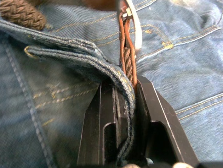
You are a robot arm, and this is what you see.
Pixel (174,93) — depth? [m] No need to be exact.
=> 0.14 meters
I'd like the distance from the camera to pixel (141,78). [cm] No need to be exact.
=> 8 centimeters
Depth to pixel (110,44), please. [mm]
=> 151 millimeters
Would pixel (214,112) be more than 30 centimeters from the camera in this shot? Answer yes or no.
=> no
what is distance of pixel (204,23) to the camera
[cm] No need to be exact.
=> 23 centimeters
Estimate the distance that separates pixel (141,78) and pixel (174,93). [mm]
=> 83 millimeters
